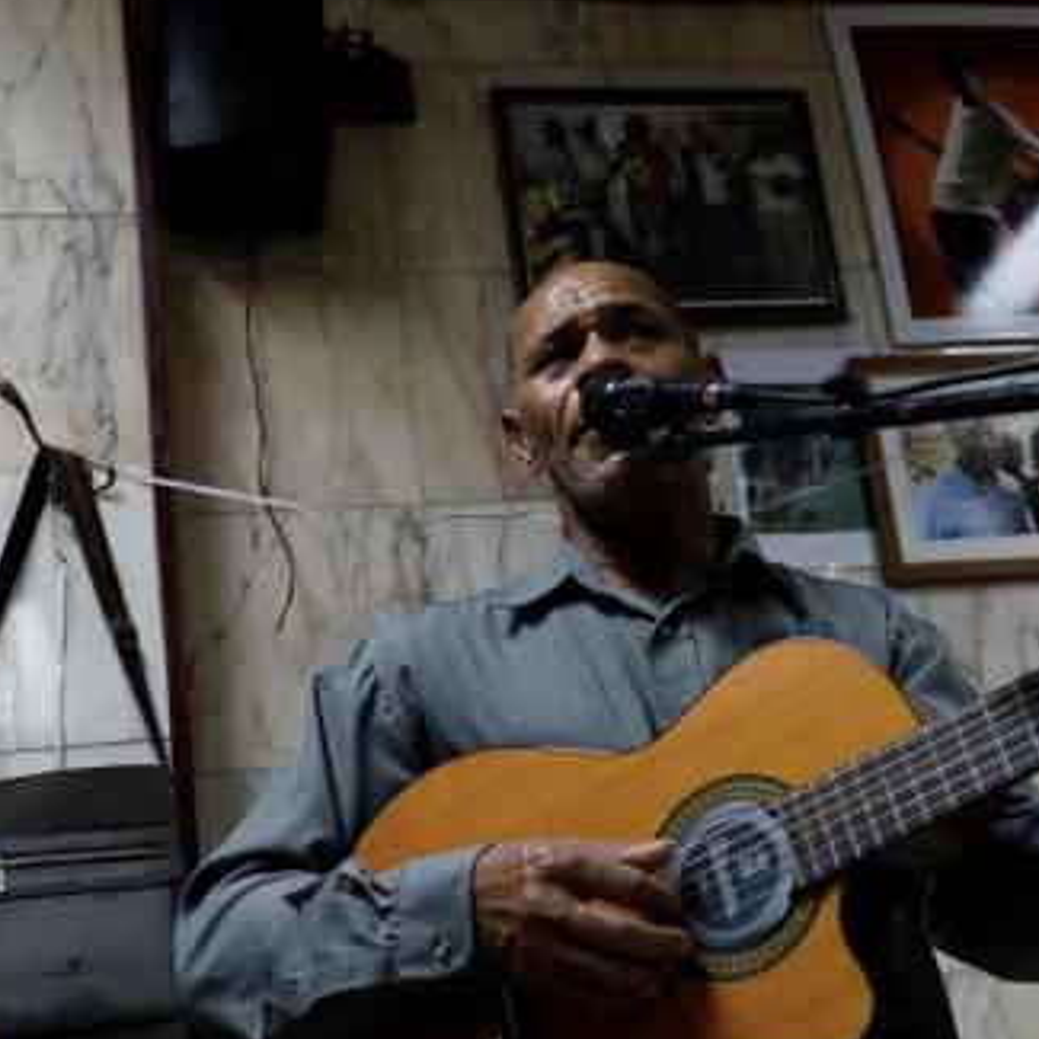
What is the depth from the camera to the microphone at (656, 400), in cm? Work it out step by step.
Edges: (580, 404), (731, 404)
Physical size across the view ~ 13.3 cm
Apparent size = 731 - 580 = 151 px
Focal length ~ 1880 px
Depth = focal length * physical size / apparent size = 1880 * 13.3 / 151 = 165.6 cm
